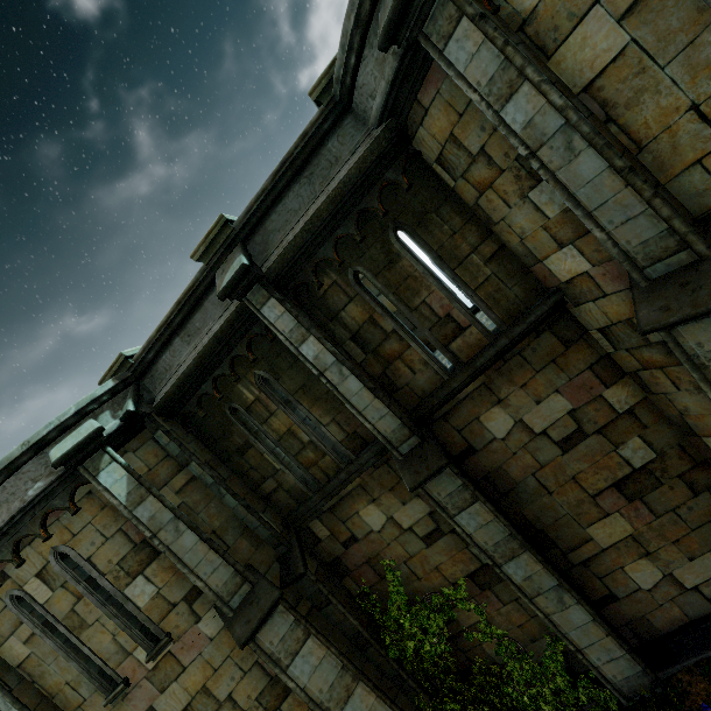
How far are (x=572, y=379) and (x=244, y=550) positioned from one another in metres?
6.82

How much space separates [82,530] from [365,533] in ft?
17.0

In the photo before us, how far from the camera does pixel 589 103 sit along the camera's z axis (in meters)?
3.92

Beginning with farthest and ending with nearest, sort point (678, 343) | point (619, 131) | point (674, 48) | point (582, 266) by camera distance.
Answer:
point (582, 266)
point (678, 343)
point (619, 131)
point (674, 48)

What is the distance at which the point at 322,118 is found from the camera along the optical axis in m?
5.69

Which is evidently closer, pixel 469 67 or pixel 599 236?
pixel 469 67

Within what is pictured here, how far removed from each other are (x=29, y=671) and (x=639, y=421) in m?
11.3

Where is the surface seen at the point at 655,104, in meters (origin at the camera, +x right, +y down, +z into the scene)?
(2.87, -2.40, 3.67)

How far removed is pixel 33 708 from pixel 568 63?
40.1 ft

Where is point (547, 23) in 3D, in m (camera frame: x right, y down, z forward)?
(1.87, -3.25, 3.74)

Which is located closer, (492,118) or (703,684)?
(492,118)

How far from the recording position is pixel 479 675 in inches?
282

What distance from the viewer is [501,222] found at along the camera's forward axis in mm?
5600

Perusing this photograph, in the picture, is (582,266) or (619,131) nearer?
(619,131)

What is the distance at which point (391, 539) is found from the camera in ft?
24.1

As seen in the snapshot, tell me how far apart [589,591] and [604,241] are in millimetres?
6023

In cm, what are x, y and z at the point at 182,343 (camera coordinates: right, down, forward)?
(-337, -23, 718)

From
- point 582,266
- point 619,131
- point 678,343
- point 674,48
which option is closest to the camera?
point 674,48

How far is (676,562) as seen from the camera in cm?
615

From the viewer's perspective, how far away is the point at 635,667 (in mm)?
6130

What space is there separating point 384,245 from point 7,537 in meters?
8.12

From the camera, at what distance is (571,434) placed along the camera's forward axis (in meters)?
6.21

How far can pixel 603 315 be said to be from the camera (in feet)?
18.0
